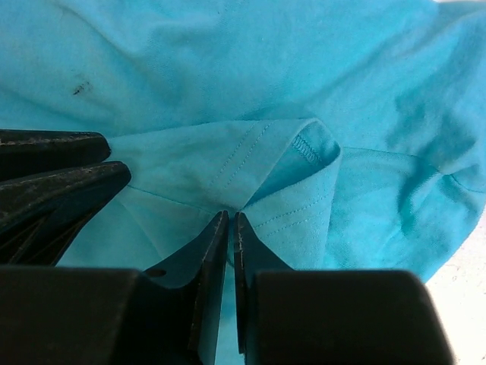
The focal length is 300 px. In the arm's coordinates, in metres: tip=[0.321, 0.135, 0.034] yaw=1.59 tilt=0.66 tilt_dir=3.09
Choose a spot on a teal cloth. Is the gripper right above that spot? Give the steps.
Teal cloth: pixel (324, 118)
Going straight down, the gripper lands at: (230, 215)
Gap right in the picture ≈ 0.047 m
Gap up in the picture ≈ 0.050 m
Picture right, in the arm's axes = (cos(yaw), sin(yaw)) = (cos(1.59), sin(1.59)) = (-0.019, 1.000)
Picture up, in the arm's axes = (-sin(yaw), cos(yaw)) = (-1.000, -0.019)
Move = gap right × picture right + gap up × picture up = 0.047 × (-0.019, 1.000) + 0.050 × (-1.000, -0.019) = (-0.051, 0.046) m
Goal = tip + move = (0.321, 0.135) + (-0.051, 0.046) = (0.270, 0.181) m
Length of the move = √((-0.051)² + 0.046²) = 0.069 m
Lined up (within 0.02 m)? 0.069 ≥ 0.02, so no
